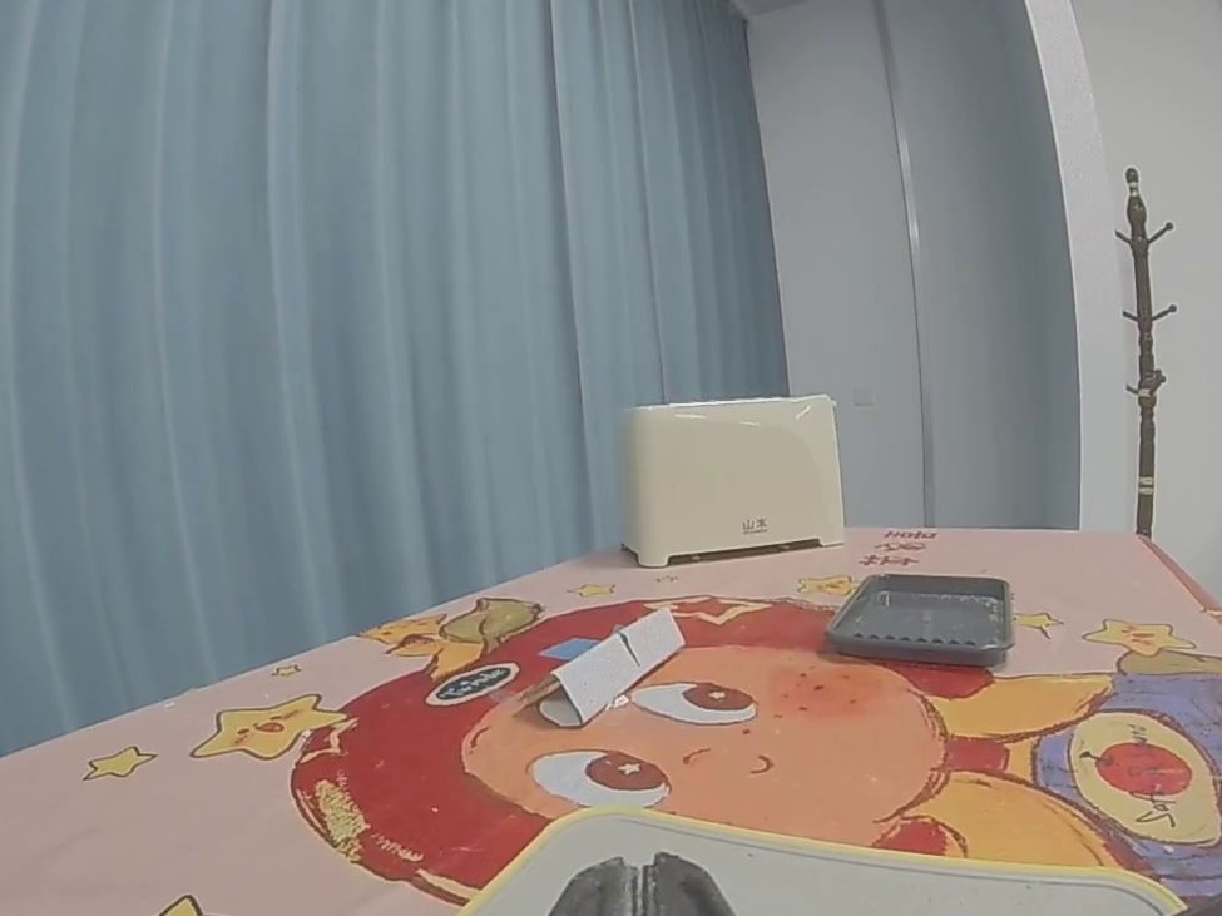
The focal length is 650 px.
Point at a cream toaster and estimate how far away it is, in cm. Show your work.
Location: (741, 474)
Endpoints: (624, 488), (838, 470)
Apparent span = √((838 − 624)² + (488 − 470)²) = 215 px
Physical span ≈ 23.0 cm
Distance = focal length × physical span ÷ apparent span = 650 × 23.0 ÷ 215 = 69.5 cm
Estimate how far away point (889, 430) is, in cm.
267.7
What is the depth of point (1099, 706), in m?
0.26
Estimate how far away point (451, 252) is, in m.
1.21
